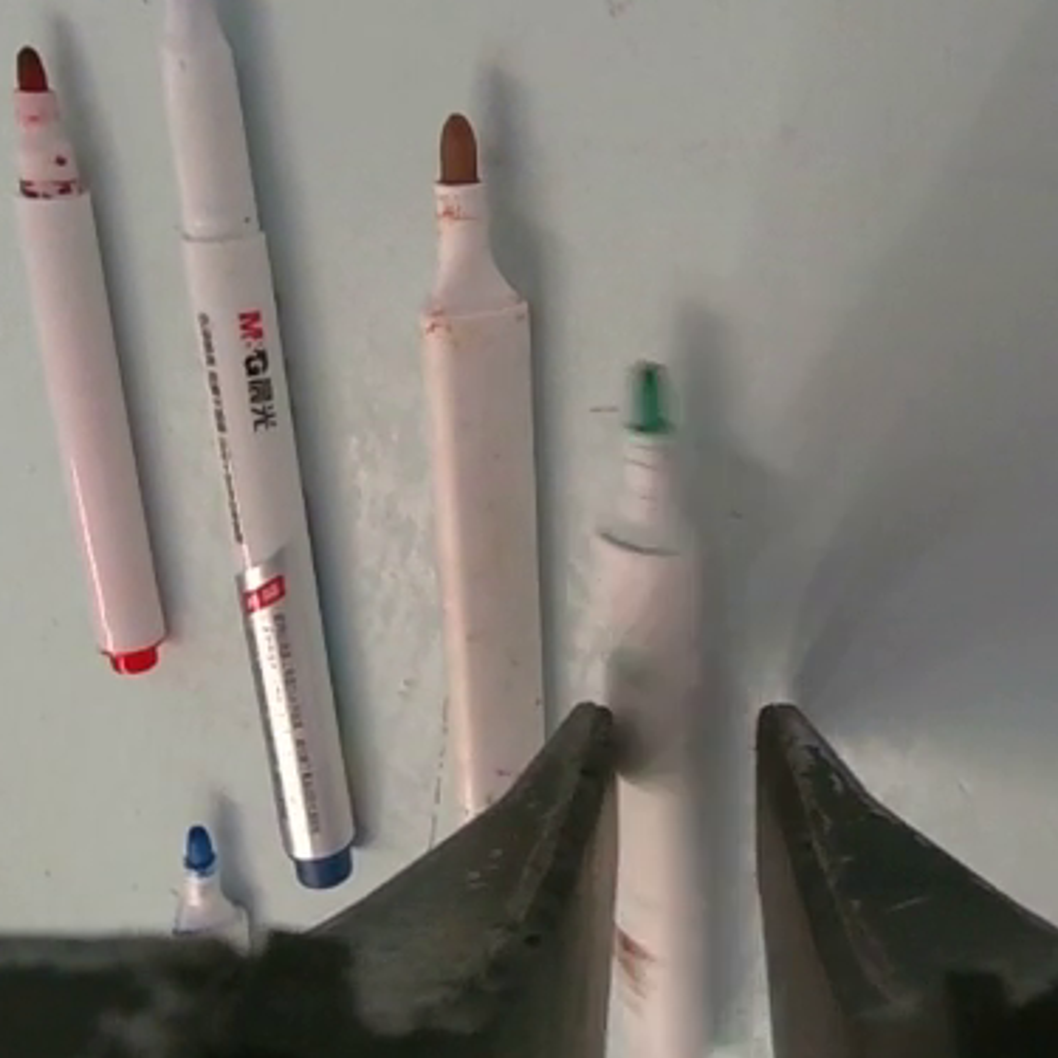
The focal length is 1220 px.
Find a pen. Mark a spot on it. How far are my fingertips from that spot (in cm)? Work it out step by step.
Where the fingertips would meet: pixel (683, 726), depth ≈ 14.9 cm
Pen: pixel (52, 190), depth ≈ 15.0 cm
Ahead = object depth - fingertip depth = 15.0 - 14.9 = 0.1 cm
Right of the fingertips ≈ -7.9 cm
Down from the fingertips ≈ -6.6 cm
Straight-line distance = √(ahead² + right² + down²) = √(0.1² + (-7.9)² + (-6.6)²) = 10.3 cm
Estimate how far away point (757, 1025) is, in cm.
17.7
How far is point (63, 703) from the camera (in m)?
0.21
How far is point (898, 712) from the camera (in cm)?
14.6
